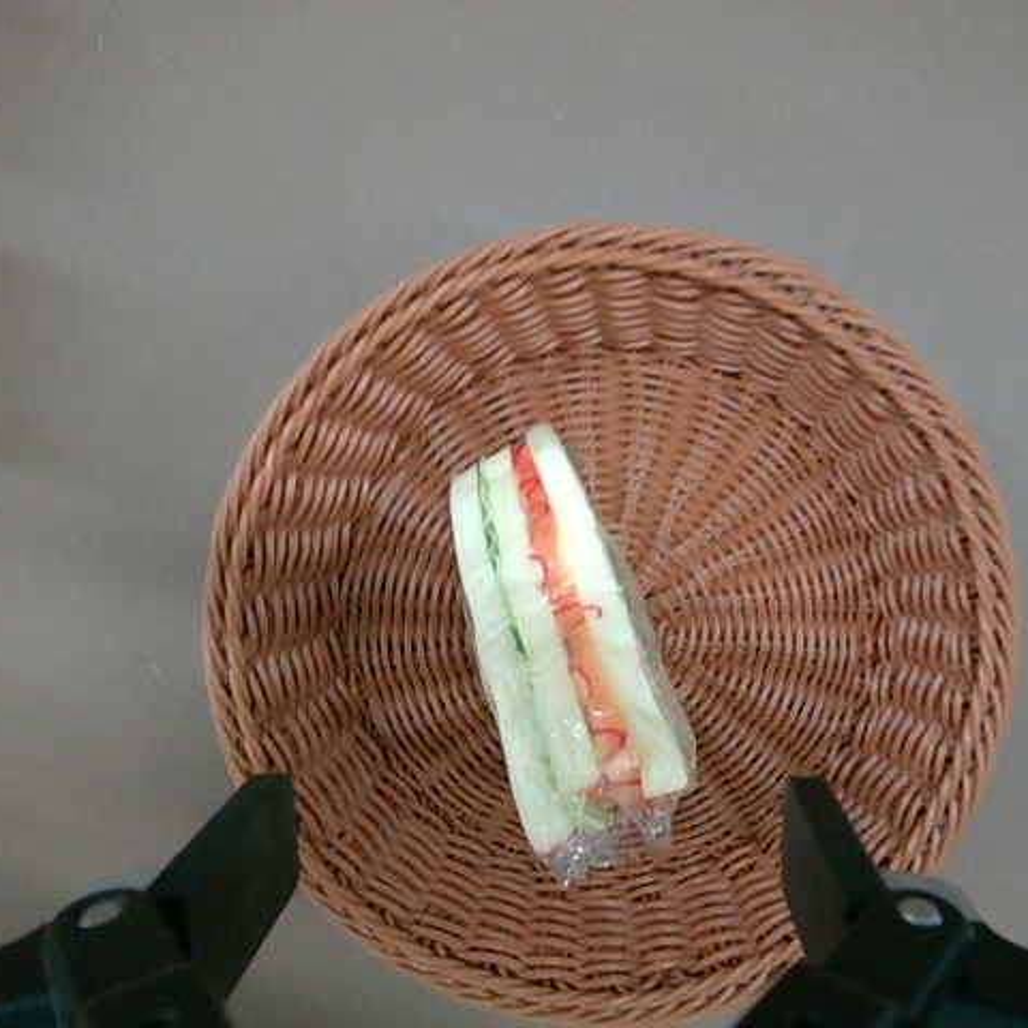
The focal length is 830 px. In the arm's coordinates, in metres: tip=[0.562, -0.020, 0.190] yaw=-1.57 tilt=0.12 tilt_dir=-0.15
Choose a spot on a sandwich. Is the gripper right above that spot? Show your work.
Sandwich: pixel (566, 643)
Going straight down, the gripper lands at: (559, 695)
Offset right in the picture ≈ 0.002 m
Offset up in the picture ≈ 0.013 m
Picture right, in the arm's axes = (cos(yaw), sin(yaw)) = (cos(-1.57), sin(-1.57)) = (0.001, -1.000)
Picture up, in the arm's axes = (-sin(yaw), cos(yaw)) = (1.000, 0.001)
Move = offset right × picture right + offset up × picture up = 0.002 × (0.001, -1.000) + 0.013 × (1.000, 0.001) = (0.013, -0.002) m
Goal = tip + move = (0.562, -0.020) + (0.013, -0.002) = (0.575, -0.022) m
Length of the move = √(0.013² + (-0.002)²) = 0.013 m
Lined up (within 0.02 m)? 0.013 < 0.02, so yes
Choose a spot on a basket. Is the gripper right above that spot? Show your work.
Basket: pixel (859, 450)
Going straight down, the gripper lands at: (559, 695)
Offset right in the picture ≈ 0.115 m
Offset up in the picture ≈ 0.073 m
Picture right, in the arm's axes = (cos(yaw), sin(yaw)) = (cos(-1.57), sin(-1.57)) = (0.001, -1.000)
Picture up, in the arm's axes = (-sin(yaw), cos(yaw)) = (1.000, 0.001)
Move = offset right × picture right + offset up × picture up = 0.115 × (0.001, -1.000) + 0.073 × (1.000, 0.001) = (0.073, -0.115) m
Goal = tip + move = (0.562, -0.020) + (0.073, -0.115) = (0.635, -0.135) m
Length of the move = √(0.073² + (-0.115)²) = 0.136 m
Lined up (within 0.02 m)? 0.136 ≥ 0.02, so no
